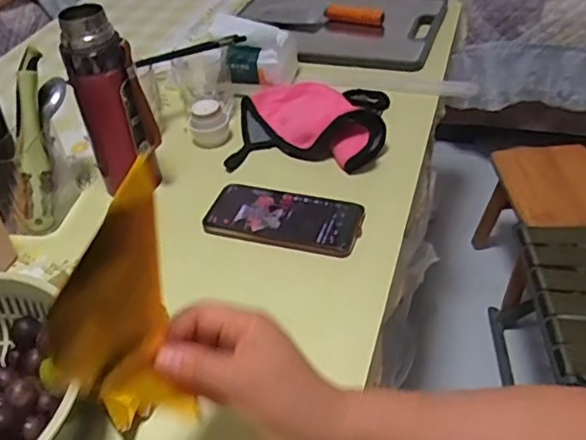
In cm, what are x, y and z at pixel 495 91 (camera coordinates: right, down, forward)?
(46.3, -29.5, 135.3)

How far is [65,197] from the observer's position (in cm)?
70.2

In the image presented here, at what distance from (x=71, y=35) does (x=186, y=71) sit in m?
0.239

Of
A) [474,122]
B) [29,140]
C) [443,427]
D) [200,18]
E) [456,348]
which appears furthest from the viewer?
[474,122]

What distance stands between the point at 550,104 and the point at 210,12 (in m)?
0.814

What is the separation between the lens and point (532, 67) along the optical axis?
1.332 meters

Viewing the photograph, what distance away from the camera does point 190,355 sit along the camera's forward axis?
1.233ft

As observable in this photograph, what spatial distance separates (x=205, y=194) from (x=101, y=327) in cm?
38.8

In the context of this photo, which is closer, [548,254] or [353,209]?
[353,209]

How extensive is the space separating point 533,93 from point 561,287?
674 mm

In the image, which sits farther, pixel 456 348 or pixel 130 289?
pixel 456 348

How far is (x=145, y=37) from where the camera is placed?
1.102 m

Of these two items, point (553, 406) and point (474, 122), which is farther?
point (474, 122)

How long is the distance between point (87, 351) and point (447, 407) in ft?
0.765

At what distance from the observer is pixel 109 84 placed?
60.4cm

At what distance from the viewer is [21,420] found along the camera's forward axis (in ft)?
1.470

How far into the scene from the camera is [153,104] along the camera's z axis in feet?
2.565

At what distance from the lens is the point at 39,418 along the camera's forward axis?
0.452 metres

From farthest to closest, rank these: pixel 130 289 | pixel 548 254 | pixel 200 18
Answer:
pixel 200 18
pixel 548 254
pixel 130 289

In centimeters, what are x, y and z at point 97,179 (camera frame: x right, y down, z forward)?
(-24.4, -5.1, 72.7)

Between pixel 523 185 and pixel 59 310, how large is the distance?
88.7 centimetres

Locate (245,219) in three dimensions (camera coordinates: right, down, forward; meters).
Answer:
(-0.051, -0.001, 0.633)

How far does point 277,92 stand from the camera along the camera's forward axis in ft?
2.698
